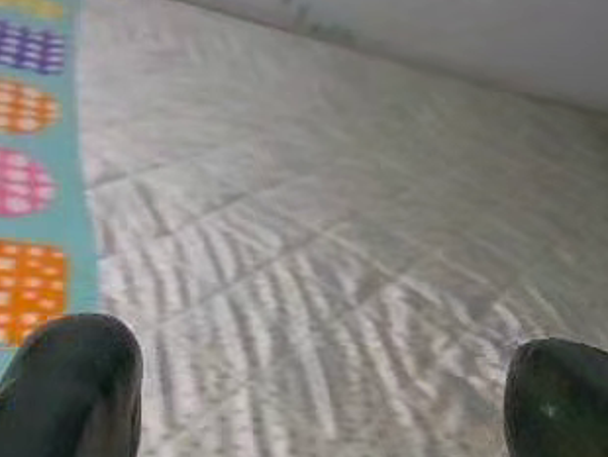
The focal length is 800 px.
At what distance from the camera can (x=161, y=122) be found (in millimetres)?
998

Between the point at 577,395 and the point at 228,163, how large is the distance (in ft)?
2.909

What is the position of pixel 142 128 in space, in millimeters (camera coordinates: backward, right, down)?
(-962, -194, -117)

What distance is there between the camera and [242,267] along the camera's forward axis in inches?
30.61

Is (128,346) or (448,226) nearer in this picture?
(128,346)

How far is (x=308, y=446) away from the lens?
1.952ft

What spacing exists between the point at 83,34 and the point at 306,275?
1.842 ft

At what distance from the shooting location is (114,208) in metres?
0.790

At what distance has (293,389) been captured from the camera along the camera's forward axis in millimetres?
646

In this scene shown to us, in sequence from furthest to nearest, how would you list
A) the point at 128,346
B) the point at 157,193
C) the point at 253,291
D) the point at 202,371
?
the point at 157,193, the point at 253,291, the point at 202,371, the point at 128,346

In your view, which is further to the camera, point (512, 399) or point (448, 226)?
point (448, 226)

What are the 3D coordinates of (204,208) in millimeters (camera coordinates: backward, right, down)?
(-851, -106, -19)

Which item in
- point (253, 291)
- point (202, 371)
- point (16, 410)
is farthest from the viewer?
point (253, 291)

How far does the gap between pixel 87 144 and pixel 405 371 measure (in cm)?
43.1

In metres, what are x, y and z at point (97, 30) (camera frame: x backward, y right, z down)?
(-1.178, -0.302, -0.285)

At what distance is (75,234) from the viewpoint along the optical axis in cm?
72.9

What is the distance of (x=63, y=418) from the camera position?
7.1cm

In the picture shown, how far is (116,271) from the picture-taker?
0.702m

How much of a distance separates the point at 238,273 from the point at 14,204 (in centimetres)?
21.9

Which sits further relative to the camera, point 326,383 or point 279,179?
point 279,179

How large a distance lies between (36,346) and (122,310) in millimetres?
585

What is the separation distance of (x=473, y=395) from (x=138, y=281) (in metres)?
0.323

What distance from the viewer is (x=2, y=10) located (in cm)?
110.3
